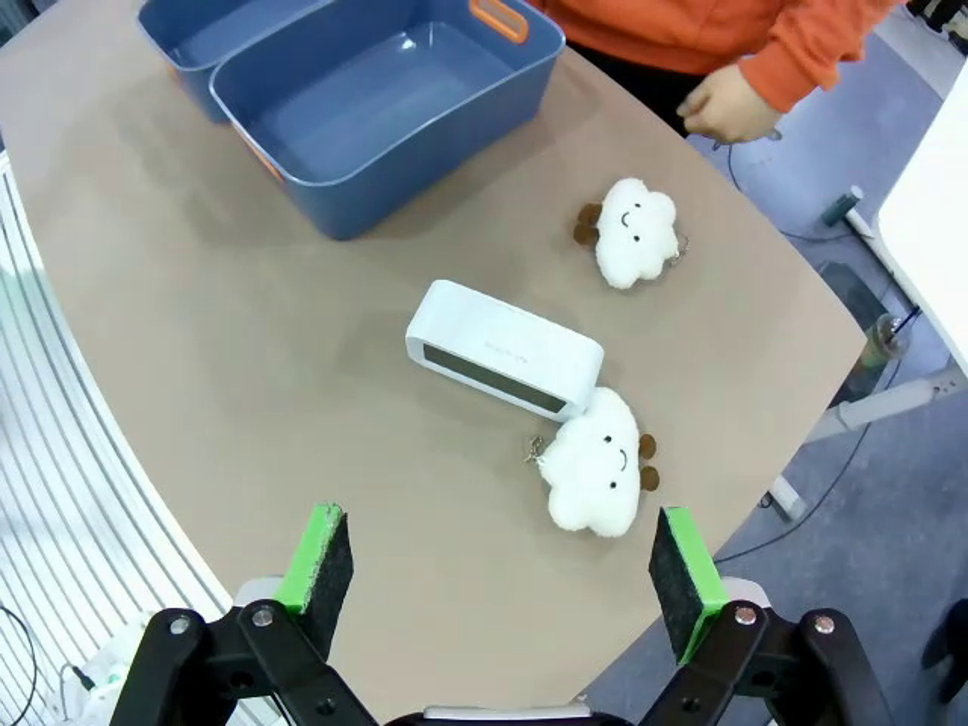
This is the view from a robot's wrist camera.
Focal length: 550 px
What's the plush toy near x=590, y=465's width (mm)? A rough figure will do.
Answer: 91 millimetres
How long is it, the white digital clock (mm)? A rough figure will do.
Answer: 133 millimetres
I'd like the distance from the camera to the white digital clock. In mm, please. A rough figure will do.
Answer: 370 millimetres
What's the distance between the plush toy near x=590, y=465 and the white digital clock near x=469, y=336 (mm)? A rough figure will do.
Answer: 123 millimetres
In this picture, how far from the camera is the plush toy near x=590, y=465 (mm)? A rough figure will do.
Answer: 378 millimetres
